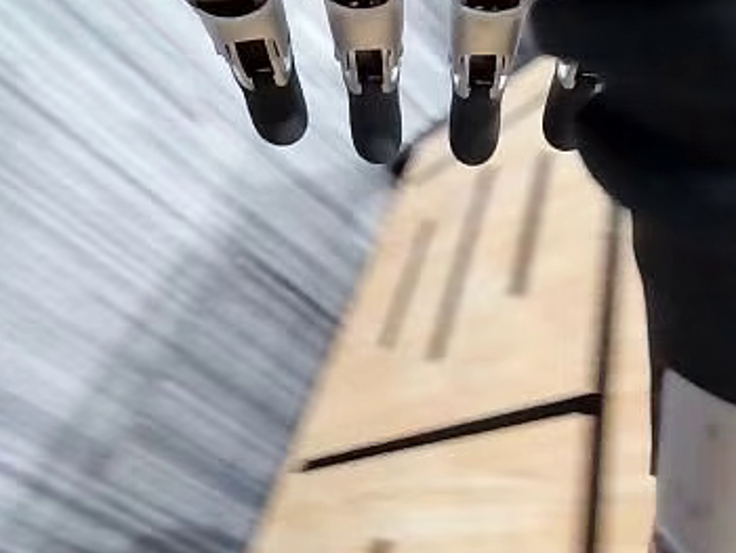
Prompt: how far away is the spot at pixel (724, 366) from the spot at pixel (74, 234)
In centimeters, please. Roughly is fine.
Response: 85 cm

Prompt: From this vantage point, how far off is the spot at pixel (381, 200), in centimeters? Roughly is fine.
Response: 118 cm

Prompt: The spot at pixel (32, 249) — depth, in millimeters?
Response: 791 mm

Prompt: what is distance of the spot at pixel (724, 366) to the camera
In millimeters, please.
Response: 75 mm

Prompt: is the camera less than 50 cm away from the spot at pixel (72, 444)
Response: No

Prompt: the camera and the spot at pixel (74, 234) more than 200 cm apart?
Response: No

